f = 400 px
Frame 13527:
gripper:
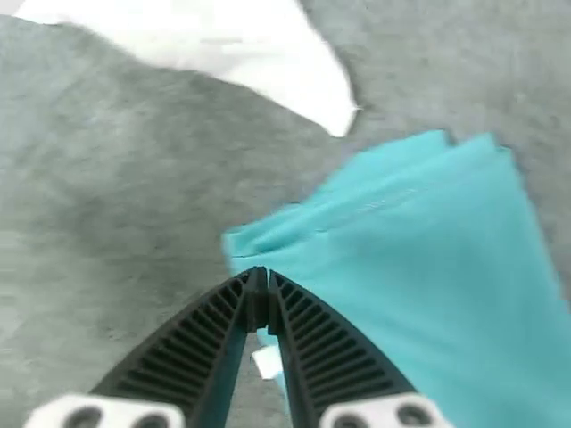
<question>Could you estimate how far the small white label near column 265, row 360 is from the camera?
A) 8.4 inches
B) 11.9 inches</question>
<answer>A</answer>
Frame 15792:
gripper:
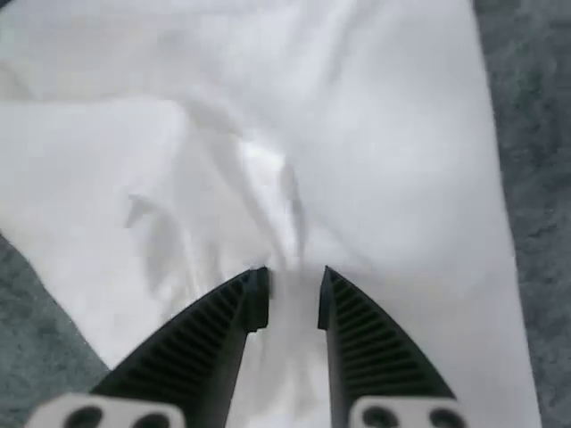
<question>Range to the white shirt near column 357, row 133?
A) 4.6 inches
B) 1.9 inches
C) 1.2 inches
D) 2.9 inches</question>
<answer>A</answer>
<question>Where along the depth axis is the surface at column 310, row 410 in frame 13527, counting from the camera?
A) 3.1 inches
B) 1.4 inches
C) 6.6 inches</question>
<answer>A</answer>
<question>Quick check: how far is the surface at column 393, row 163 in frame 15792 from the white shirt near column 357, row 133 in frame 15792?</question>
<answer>0.6 inches</answer>
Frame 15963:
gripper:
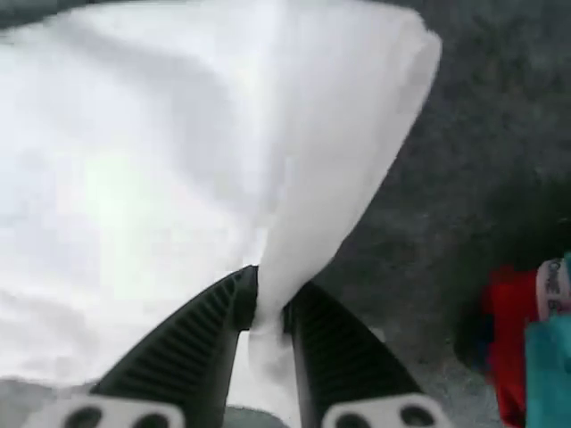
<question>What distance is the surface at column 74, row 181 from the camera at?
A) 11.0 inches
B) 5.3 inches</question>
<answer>B</answer>
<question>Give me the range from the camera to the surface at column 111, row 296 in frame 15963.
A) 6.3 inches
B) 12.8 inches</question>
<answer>A</answer>
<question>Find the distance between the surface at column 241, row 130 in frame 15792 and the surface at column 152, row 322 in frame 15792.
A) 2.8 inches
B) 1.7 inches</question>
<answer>A</answer>
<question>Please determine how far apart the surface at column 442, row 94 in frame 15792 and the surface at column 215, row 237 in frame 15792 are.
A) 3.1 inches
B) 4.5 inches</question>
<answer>A</answer>
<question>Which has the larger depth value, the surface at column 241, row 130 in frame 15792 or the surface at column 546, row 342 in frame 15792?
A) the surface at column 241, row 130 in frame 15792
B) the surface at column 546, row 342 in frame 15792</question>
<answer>B</answer>
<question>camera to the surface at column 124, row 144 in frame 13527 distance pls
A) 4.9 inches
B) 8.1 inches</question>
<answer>B</answer>
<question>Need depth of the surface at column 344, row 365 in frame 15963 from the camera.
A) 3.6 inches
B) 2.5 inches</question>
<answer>A</answer>
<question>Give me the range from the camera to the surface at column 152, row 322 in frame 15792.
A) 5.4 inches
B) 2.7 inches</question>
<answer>A</answer>
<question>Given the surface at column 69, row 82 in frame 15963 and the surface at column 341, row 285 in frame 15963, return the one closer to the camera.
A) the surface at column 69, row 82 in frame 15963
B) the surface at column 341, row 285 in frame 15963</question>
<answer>A</answer>
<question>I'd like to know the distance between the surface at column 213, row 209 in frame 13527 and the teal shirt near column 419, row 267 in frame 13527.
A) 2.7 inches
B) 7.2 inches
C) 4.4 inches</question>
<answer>C</answer>
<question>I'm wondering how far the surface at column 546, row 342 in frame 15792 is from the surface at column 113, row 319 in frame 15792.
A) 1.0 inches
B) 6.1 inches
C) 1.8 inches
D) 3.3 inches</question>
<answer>B</answer>
